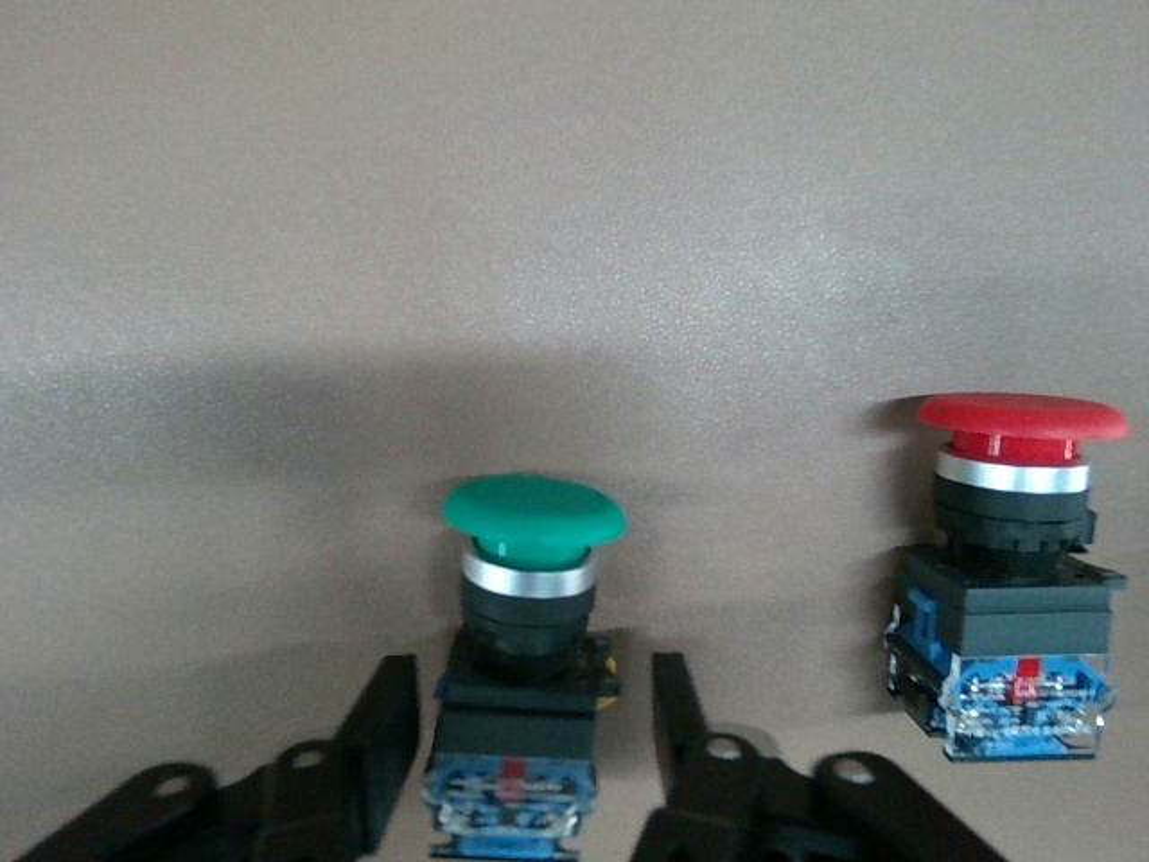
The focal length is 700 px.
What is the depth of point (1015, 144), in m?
0.159
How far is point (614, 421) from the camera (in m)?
0.162
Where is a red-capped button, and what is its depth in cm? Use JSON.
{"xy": [999, 426], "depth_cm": 14.1}
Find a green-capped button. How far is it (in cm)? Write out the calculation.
Location: (528, 521)
Opposite edges: (449, 522), (625, 522)
Size in pixels = 625 - 449 = 176 px
Actual size ≈ 3.6 cm
Depth = focal length * actual size / size in pixels = 700 * 3.6 / 176 = 14.3 cm
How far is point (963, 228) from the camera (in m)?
0.161
